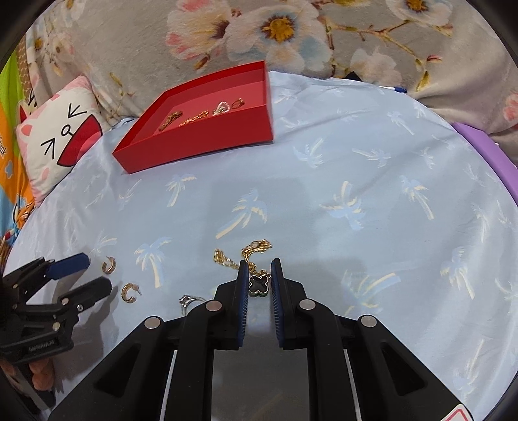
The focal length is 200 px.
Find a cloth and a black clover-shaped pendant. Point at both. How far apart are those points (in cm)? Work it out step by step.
Cloth: pixel (376, 206), depth ≈ 15.5 cm
Black clover-shaped pendant: pixel (258, 287), depth ≈ 12.7 cm
Gap in the image plane ≈ 11.8 cm
Depth gap = 15.5 − 12.7 = 2.8 cm
Straight-line distance = √(gap in the image plane² + depth gap²) = √(11.8² + 2.8²) = 12.1 cm
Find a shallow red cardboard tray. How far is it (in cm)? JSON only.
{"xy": [146, 146], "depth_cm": 22.9}
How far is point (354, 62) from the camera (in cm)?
30.3
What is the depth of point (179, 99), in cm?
38.6
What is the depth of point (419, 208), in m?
0.147
